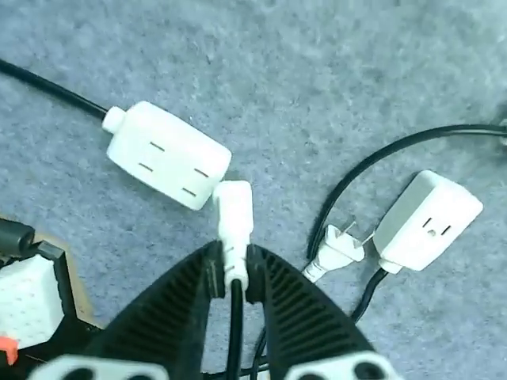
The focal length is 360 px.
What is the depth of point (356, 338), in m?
0.086
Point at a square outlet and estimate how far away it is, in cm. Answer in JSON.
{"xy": [428, 221], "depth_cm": 17.0}
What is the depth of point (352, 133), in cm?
17.1
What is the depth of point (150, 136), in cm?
15.4
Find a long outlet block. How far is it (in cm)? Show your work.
Position in the image: (168, 165)
Endpoints: (142, 181), (181, 119)
Apparent size = sqrt((181 - 142)^2 + (181 - 119)^2) = 73 px
Real size: about 3.3 cm
Distance = focal length * real size / apparent size = 360 * 3.3 / 73 = 16.3 cm
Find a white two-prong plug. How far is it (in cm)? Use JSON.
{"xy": [234, 218], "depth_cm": 13.5}
